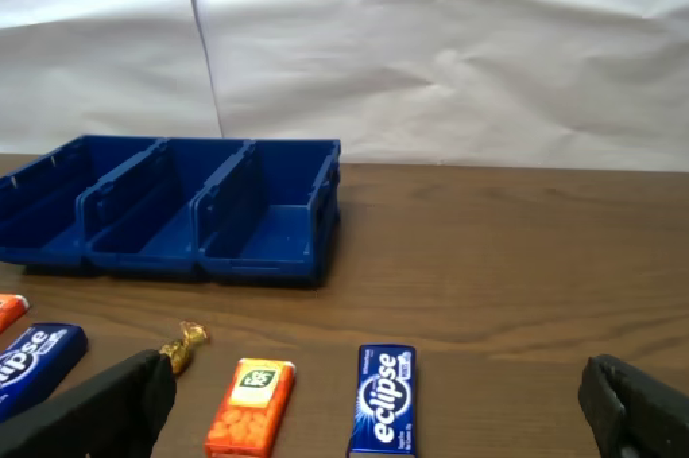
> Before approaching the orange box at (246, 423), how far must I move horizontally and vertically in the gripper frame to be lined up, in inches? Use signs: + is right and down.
(-3.2, 6.0)
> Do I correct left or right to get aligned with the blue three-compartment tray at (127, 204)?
left
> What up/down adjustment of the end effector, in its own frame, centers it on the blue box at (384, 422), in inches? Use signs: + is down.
5.7
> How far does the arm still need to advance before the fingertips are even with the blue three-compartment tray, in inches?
11.7
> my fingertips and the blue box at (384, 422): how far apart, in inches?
6.8
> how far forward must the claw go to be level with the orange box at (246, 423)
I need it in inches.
3.8
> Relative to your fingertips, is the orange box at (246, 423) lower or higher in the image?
lower
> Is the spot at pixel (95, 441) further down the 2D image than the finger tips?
yes
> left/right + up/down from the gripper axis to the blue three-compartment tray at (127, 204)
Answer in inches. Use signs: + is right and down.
(-9.7, 4.4)
